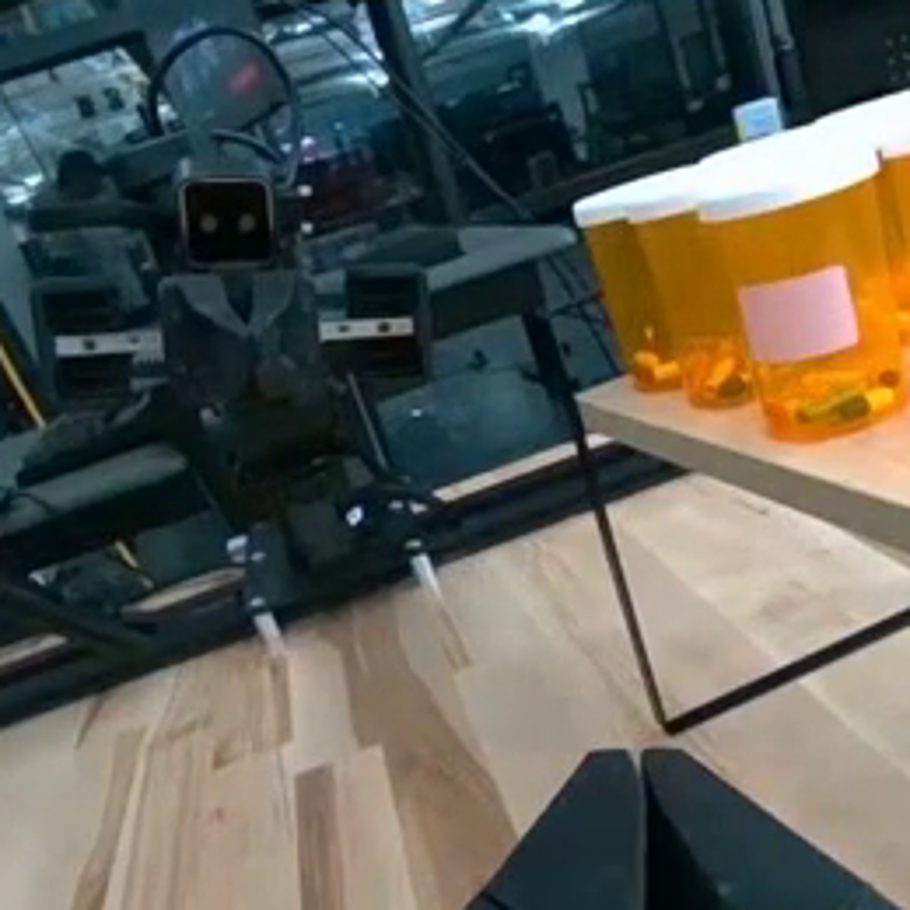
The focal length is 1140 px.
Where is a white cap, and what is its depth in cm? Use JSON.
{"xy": [775, 180], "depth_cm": 26.7}
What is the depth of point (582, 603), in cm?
62.0
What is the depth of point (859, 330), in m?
0.28
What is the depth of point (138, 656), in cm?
72.5
